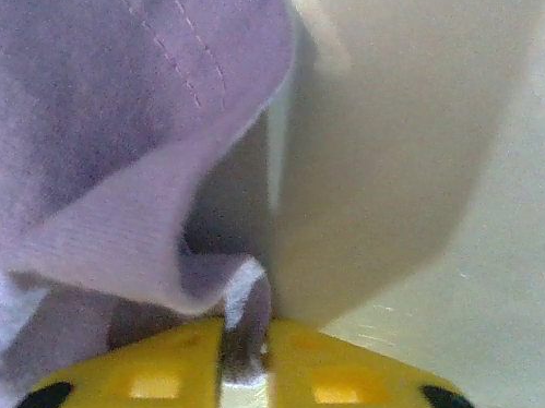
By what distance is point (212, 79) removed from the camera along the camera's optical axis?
0.224ft

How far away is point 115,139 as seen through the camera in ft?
0.255

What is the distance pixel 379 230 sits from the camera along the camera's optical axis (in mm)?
74

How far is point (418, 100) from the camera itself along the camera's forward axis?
0.205ft

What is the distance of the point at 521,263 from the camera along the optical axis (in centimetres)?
7.0

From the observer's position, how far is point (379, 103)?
2.52 inches

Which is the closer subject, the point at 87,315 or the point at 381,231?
the point at 381,231

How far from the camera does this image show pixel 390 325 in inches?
3.25

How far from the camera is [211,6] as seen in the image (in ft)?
0.207

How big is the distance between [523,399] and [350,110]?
6.2cm

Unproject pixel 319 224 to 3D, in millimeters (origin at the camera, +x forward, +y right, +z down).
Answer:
(77, 8, 4)

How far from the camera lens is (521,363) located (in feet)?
0.259

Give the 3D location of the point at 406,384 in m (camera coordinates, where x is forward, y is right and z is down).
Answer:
(0.067, 0.020, 0.027)

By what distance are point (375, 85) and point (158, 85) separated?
3.5cm

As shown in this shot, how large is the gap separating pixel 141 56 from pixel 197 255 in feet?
0.126

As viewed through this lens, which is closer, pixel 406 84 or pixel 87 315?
pixel 406 84

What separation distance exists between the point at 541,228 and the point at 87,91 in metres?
0.077

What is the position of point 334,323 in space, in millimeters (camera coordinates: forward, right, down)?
(86, 12, 23)

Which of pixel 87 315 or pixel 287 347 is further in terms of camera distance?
pixel 87 315

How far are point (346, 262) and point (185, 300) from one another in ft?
0.096
